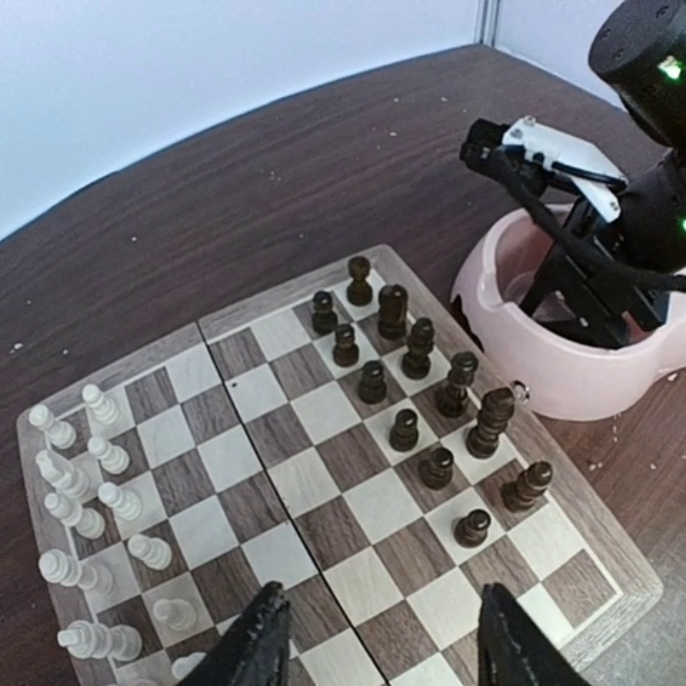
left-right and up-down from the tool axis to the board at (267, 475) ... left: 2 in, down: 3 in
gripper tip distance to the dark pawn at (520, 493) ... 5 in
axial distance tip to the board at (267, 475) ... 5 in
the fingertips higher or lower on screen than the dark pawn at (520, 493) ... lower
